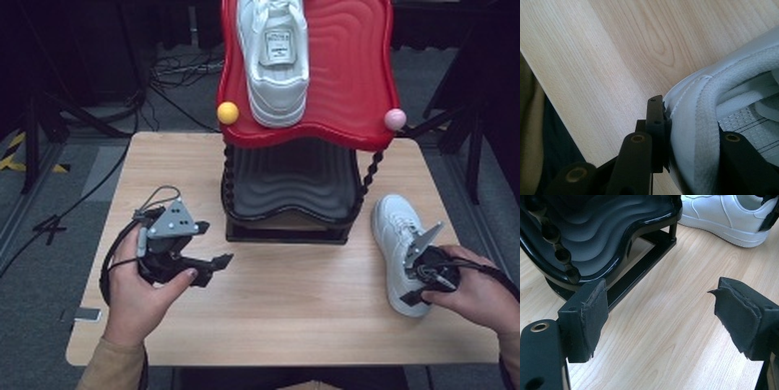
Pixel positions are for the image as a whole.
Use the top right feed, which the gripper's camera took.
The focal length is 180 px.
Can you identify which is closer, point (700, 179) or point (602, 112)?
point (700, 179)

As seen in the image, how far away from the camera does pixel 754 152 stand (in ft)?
0.195

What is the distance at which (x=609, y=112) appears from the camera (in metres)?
0.166

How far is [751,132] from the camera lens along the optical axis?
0.456 ft

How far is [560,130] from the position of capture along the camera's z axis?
24.6cm

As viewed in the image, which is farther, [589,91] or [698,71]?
[589,91]

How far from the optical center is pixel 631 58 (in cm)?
15.9

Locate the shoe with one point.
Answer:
[750,81]

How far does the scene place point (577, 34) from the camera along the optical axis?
16.5cm

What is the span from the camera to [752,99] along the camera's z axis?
110 millimetres

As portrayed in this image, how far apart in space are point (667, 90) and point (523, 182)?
24.5 centimetres

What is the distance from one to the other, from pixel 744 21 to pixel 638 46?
9.2 cm

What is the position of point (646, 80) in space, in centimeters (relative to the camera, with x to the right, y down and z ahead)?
(-0.2, -1.6, 15.8)

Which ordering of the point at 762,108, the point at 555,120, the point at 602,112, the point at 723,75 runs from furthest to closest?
the point at 555,120 > the point at 602,112 > the point at 762,108 > the point at 723,75

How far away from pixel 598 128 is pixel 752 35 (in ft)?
0.521

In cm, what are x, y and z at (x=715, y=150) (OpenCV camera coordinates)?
(2.4, 2.0, 6.4)

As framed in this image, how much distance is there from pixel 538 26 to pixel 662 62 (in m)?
0.123

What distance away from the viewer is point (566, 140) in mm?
249
